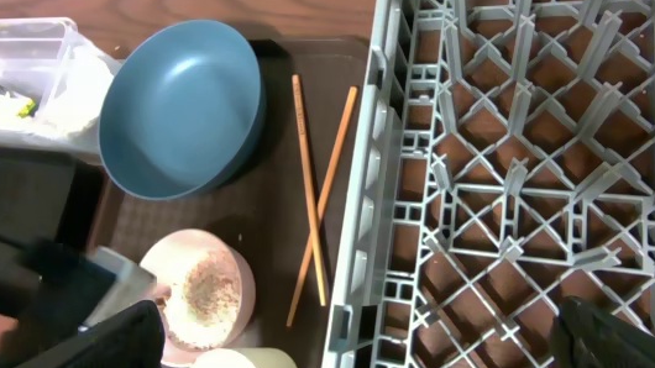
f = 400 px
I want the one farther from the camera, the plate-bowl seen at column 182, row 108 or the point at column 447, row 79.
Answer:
plate-bowl seen at column 182, row 108
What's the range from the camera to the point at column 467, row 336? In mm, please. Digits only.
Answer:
314
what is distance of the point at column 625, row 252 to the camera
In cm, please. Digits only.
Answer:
28.4
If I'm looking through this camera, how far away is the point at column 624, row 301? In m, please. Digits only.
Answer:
0.269
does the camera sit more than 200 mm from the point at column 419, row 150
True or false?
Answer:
True
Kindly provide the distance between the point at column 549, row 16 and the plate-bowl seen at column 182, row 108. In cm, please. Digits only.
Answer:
39.7
